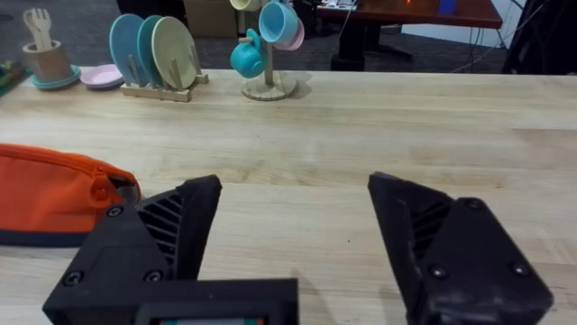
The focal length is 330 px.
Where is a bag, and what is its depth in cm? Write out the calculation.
Pixel: (54, 195)
Endpoints: (67, 246), (71, 153)
Size in pixels = √((71 − 67)² + (246 − 153)²) = 93 px
True size ≈ 9.5 cm
Depth = focal length × true size ÷ size in pixels = 330 × 9.5 ÷ 93 = 33.7 cm
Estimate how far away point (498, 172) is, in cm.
41.7
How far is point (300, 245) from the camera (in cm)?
33.5
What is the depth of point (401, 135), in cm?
47.7
